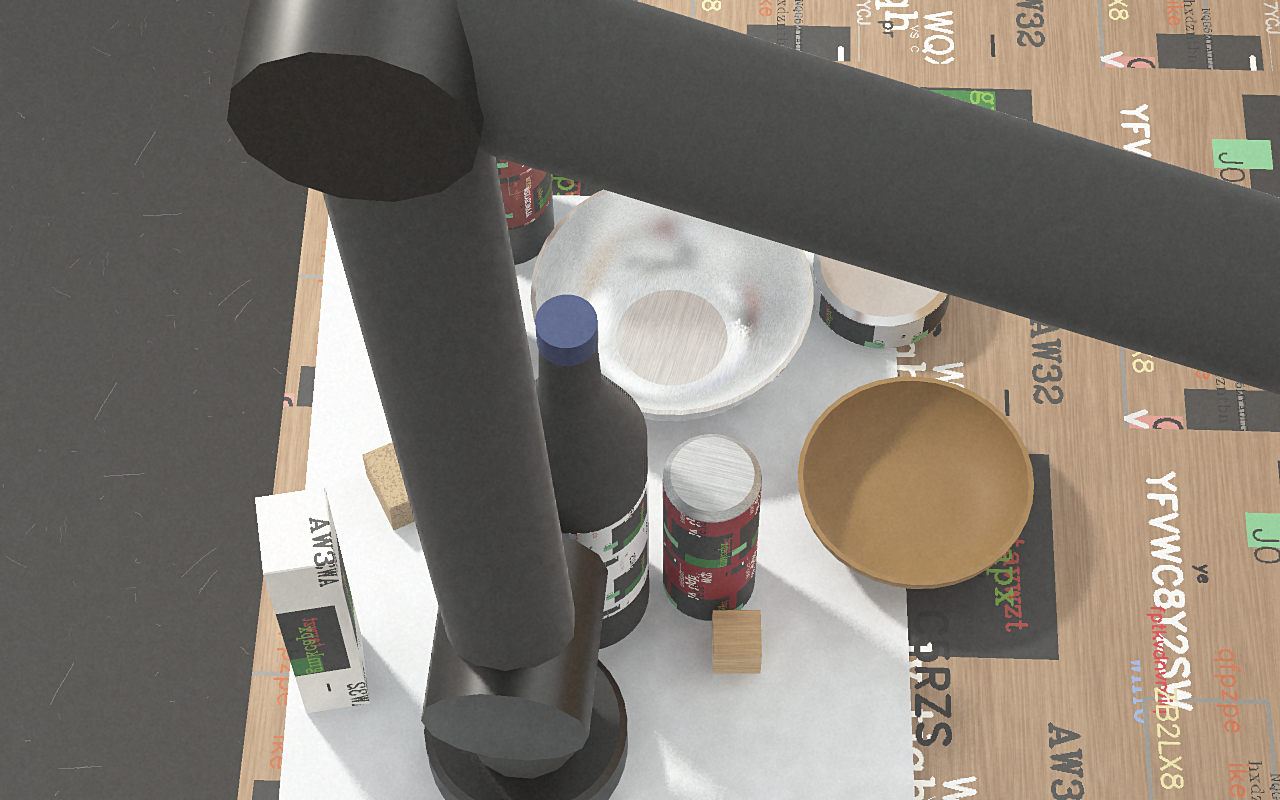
### Need to know if the bowl near (678, 302) is further from the camera than pixel (262, 103). (yes/no)
Yes.

### What's the as-the-crow-flies distance from the box near (312, 598) to the bowl near (678, 302)?
Around 0.4 m.

### Say how far the cube near (736, 641) is from pixel (1023, 497).
Around 0.2 m.

### Under 0.7 m from the camera, pixel (487, 767)? (yes/no)
No.

